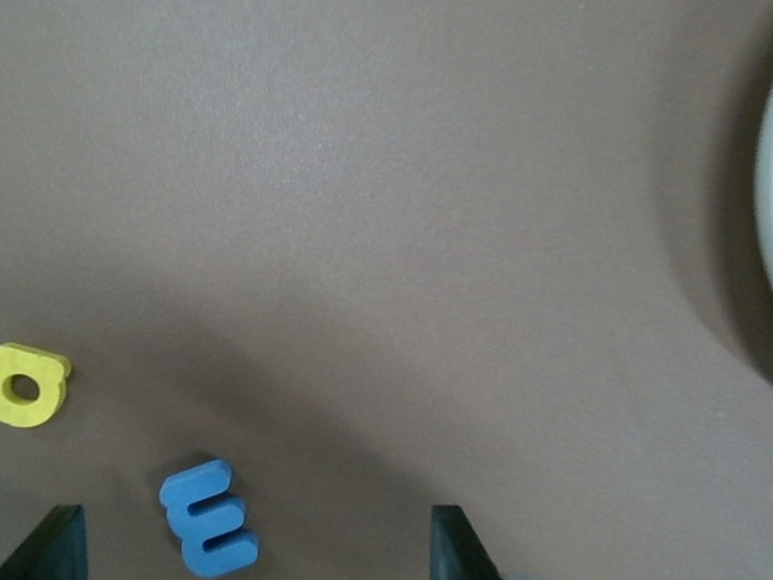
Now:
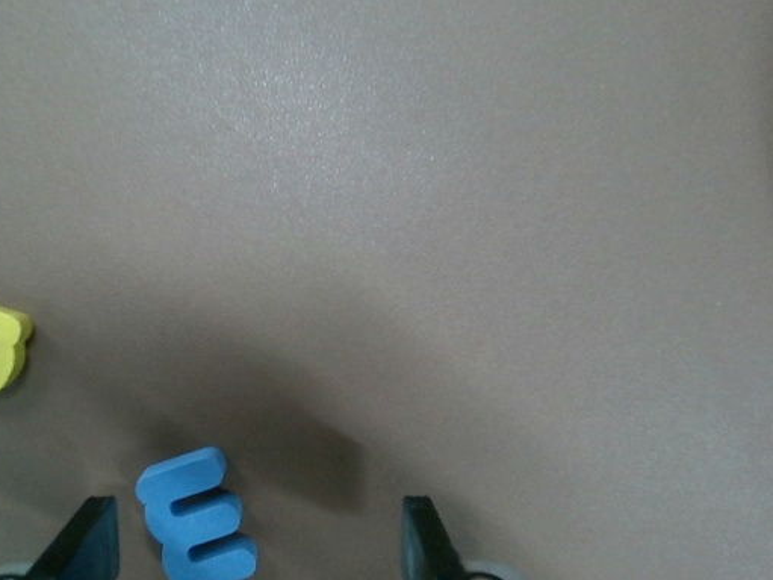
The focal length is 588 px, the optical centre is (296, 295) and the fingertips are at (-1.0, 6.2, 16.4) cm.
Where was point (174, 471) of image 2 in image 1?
[189, 480]
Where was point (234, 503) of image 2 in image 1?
[238, 504]
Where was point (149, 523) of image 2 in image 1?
[170, 522]
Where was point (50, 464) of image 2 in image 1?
[90, 478]
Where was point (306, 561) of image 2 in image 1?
[298, 549]
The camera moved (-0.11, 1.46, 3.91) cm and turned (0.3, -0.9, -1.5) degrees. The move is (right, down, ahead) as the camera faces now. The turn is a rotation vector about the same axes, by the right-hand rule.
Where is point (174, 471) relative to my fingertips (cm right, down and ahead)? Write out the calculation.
In image 1: (189, 480)
Lens distortion: small
With the camera's turn undone = (189, 480) rotated by (-0.3, 0.9, 1.5) degrees = (194, 480)
Shift in x = 194 − 174 = 20 px
Pixels from centre = 194 − 296 = -102 px
Depth = (focal length × move right − pixels from centre × move ahead) / shift = (588 × (-0.11) − (-102) × 3.91) / 20 = (-64.68 − (-398.82)) / 20 = 334.14 / 20 = 16.7 cm
Right of the camera = (x − centre x) × depth / focal length = (174 − 296) × 16.7 / 588 = -3.5 cm
Down from the camera = (y − centre y) × depth / focal length = (471 − 295) × 16.7 / 588 = 5.0 cm
From the fingertips = (right, down, depth) − fingertips = (-3.5, 5.0, 16.7) − (-1.0, 6.2, 16.4) = (-2.5, -1.2, 0.3) cm
Would the fingertips close on that exact spot? maybe
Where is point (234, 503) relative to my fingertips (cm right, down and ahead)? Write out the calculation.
In image 1: (238, 504)
Lens distortion: small
With the camera's turn undone = (238, 504) rotated by (-0.3, 0.9, 1.5) degrees = (242, 506)
Shift in x = 242 − 234 = 8 px, too small to triangulate
Depth ≈ 16.3 cm
Right of the camera = (x − centre x) × depth / focal length = (234 − 296) × 16.3 / 588 = -1.7 cm
Down from the camera = (y − centre y) × depth / focal length = (503 − 295) × 16.3 / 588 = 5.8 cm
From the fingertips = (right, down, depth) − fingertips = (-1.7, 5.8, 16.3) − (-1.0, 6.2, 16.4) = (-0.7, -0.4, -0.1) cm
Would the fingertips close on that exact spot? yes
